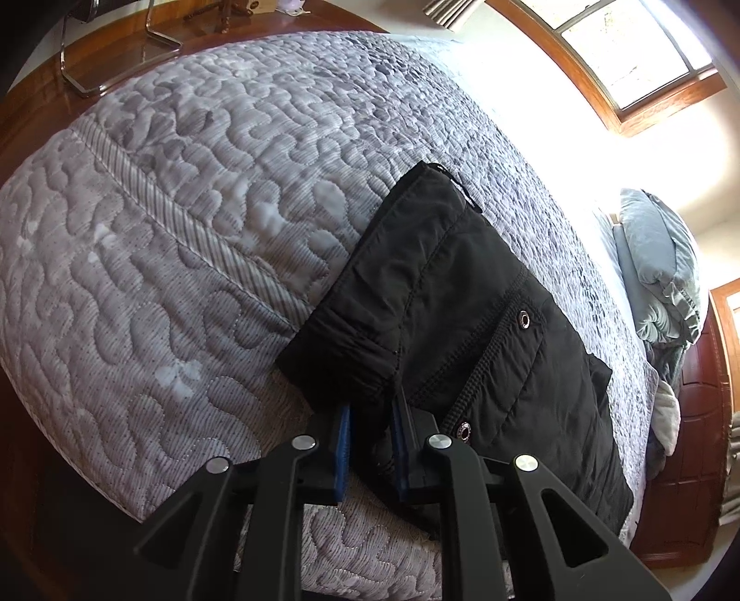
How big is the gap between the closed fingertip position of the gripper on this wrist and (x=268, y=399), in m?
0.054

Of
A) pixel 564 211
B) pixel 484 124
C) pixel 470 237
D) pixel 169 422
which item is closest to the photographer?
pixel 169 422

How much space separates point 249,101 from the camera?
165 mm

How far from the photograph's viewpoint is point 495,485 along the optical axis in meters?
0.063

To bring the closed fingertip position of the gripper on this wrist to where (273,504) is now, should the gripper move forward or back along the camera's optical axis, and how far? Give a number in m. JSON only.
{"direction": "back", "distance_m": 0.080}

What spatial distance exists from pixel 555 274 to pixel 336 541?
0.419 m

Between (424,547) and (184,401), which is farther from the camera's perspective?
(424,547)

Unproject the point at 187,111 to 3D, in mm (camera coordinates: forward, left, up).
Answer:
(136, 133, 148)

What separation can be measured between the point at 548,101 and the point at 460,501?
209.3 centimetres

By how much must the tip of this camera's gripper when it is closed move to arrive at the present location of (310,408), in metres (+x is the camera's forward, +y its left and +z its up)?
(0.017, 0.032, -0.018)

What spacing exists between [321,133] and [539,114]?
55.74 inches

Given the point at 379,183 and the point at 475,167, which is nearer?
the point at 379,183

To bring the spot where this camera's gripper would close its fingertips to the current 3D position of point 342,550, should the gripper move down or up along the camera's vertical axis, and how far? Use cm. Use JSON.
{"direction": "down", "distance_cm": 10.6}

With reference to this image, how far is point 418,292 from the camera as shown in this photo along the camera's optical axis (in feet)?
0.481

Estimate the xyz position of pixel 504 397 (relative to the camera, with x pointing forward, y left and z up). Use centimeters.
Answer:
(15.5, -8.3, -5.2)

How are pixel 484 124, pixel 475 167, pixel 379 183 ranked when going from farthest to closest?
pixel 484 124 > pixel 475 167 > pixel 379 183

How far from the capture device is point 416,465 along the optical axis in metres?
0.071

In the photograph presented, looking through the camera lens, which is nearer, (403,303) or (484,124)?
(403,303)

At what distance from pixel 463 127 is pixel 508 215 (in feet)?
0.546

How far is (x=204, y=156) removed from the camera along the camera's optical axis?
14.3cm

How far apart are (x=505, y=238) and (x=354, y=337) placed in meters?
0.253

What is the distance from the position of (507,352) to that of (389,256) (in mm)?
95

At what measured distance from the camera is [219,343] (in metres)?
0.131

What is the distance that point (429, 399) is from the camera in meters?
0.140

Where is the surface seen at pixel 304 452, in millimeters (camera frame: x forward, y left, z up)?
(71, 18, -39)

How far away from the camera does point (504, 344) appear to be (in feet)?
0.531

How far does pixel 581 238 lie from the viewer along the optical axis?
58.5 cm
